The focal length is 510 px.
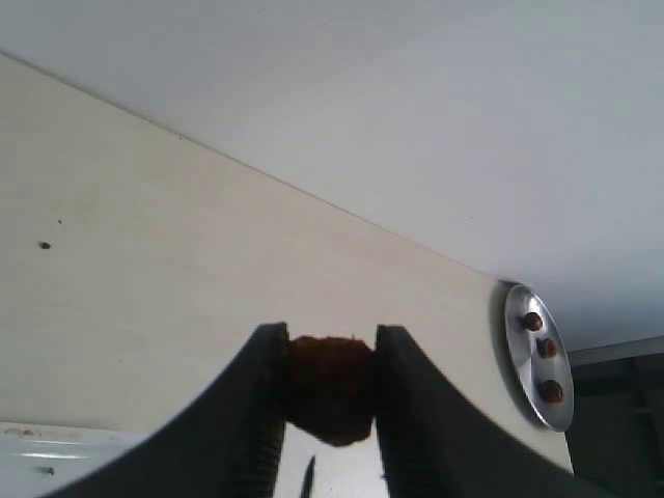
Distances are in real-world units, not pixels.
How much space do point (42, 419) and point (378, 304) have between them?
0.307 meters

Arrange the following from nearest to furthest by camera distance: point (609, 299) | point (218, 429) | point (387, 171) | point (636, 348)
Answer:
point (218, 429) < point (387, 171) < point (609, 299) < point (636, 348)

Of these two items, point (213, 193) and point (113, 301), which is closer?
point (113, 301)

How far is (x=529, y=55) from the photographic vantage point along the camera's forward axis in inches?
12.44

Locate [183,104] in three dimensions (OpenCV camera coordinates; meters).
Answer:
(-0.101, -0.083, 0.351)

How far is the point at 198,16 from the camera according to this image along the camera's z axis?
28.5 cm

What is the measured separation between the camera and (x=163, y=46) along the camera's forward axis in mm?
305

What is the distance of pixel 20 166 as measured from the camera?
290 millimetres

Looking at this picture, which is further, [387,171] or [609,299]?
[609,299]

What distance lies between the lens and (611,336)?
3.691 feet

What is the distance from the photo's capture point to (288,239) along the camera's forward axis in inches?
17.03

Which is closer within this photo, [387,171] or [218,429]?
[218,429]

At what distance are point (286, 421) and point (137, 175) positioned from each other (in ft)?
0.887

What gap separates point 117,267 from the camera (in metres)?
0.312

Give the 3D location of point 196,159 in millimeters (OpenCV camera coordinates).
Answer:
(-101, -50, 386)

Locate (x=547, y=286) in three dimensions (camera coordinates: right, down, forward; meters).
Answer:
(0.324, 0.092, 0.768)

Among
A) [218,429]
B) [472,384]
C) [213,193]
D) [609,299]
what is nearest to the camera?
[218,429]

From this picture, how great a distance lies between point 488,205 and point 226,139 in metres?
0.271

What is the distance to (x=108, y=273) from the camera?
0.306 meters

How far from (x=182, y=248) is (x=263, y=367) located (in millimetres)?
273

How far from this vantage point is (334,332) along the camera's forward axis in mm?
437

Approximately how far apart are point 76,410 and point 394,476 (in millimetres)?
232

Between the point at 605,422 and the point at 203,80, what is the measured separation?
3.013 meters
